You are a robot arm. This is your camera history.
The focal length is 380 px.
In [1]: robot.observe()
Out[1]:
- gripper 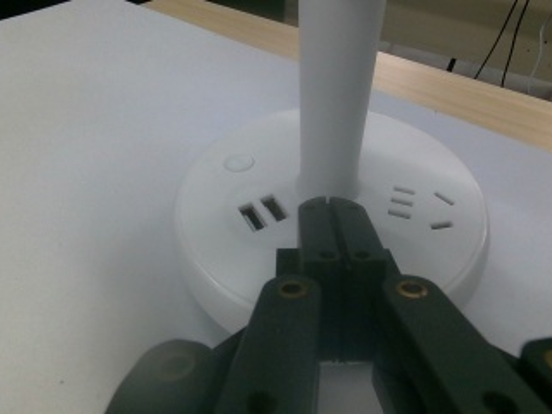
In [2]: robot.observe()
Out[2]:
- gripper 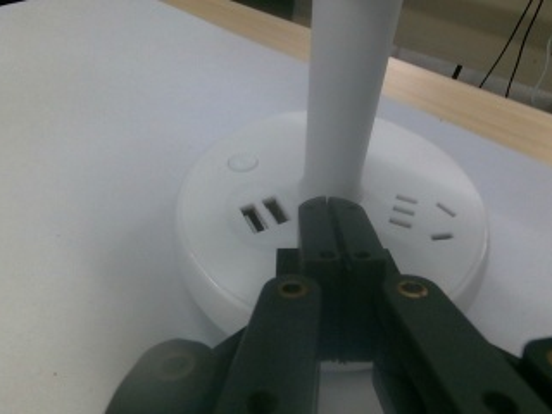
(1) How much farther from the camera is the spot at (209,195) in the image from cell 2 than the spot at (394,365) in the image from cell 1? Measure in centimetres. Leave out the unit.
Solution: 7.1
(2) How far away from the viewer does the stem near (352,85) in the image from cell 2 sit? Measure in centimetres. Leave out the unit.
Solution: 9.7
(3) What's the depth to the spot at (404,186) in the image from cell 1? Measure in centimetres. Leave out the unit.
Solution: 13.5
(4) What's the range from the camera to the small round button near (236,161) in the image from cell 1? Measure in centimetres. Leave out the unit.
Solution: 15.2
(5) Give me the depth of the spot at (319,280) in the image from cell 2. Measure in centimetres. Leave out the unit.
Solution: 7.8
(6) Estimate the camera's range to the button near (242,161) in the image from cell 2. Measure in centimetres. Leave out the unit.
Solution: 15.1
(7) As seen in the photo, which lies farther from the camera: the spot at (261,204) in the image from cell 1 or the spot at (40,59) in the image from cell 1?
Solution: spot at (40,59) in the image from cell 1
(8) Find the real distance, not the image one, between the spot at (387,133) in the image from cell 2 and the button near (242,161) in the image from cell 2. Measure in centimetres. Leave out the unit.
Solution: 6.5
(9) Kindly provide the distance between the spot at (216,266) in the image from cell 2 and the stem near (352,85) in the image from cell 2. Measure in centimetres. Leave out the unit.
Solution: 6.6
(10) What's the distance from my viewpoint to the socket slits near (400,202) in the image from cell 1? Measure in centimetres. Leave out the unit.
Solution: 12.9
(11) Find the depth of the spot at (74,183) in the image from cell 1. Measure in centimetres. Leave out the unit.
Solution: 19.2
